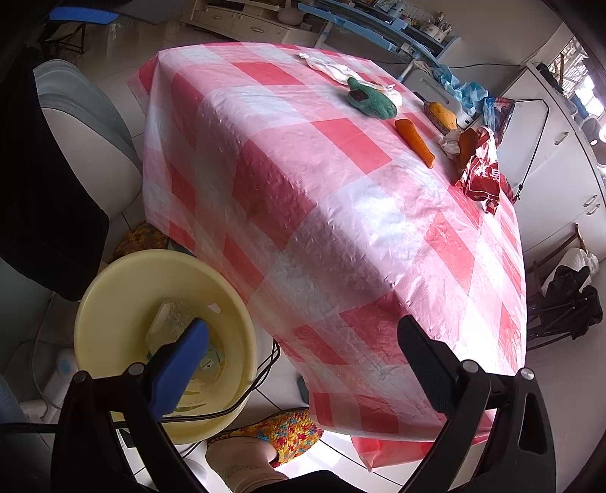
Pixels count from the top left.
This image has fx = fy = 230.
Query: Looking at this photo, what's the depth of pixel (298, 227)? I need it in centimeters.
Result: 12.7 centimetres
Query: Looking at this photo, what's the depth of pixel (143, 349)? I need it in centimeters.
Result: 31.8 centimetres
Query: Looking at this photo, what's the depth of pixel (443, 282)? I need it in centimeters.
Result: 12.7 centimetres
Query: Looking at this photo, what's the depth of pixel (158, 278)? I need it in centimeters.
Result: 27.3 centimetres
